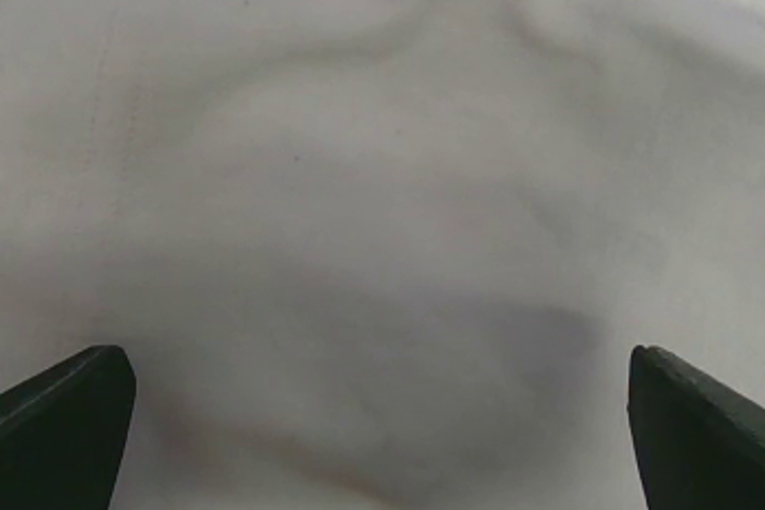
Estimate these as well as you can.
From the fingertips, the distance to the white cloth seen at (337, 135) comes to 1.6 in.
